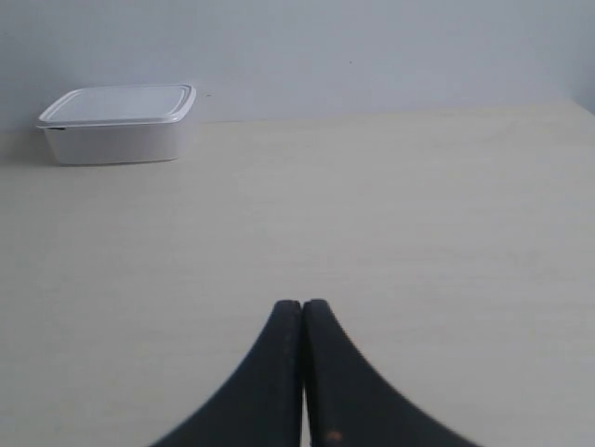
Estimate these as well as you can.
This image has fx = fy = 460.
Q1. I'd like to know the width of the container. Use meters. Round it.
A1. 0.18m

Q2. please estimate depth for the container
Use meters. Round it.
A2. 0.57m

